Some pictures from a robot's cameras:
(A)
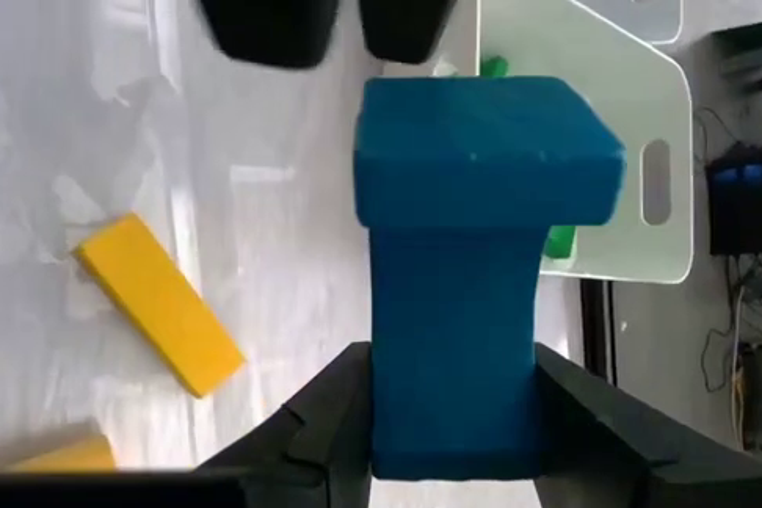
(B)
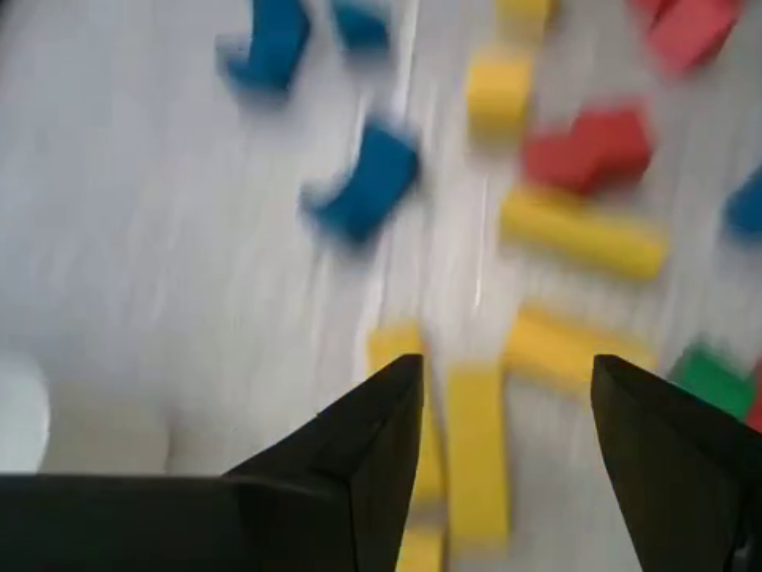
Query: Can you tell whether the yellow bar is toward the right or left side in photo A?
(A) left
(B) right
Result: A
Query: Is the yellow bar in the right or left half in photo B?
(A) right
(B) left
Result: A
